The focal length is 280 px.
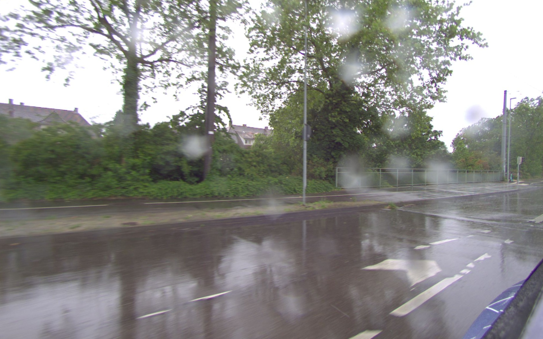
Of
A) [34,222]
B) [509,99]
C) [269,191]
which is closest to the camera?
[34,222]

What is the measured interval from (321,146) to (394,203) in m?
6.97

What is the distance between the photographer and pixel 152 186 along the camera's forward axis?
457 inches

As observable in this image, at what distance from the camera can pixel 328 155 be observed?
17897 millimetres

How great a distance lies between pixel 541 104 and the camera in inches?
1750

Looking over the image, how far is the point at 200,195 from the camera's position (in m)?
12.4

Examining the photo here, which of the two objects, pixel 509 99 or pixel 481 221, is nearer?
pixel 481 221

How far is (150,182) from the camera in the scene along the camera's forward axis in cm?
1170

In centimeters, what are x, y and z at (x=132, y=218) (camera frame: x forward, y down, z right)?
(743, 125, -367)

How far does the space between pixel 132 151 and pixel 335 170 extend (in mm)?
11313

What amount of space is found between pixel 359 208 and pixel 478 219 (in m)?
3.66

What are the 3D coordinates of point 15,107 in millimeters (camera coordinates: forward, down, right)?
(43477, -9258, -39740)

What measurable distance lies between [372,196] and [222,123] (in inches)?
406

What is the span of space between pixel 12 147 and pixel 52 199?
2.20 metres

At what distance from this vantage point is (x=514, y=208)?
1151 cm

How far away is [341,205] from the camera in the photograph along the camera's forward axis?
1068cm

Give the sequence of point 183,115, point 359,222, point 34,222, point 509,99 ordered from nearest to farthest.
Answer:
point 34,222, point 183,115, point 359,222, point 509,99

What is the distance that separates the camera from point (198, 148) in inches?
667

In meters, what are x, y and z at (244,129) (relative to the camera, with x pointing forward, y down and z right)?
(69.94, -9.65, -6.72)

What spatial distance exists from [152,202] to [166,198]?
4.90 ft

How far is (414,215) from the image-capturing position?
9598 millimetres

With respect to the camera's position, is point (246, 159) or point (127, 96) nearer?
point (127, 96)
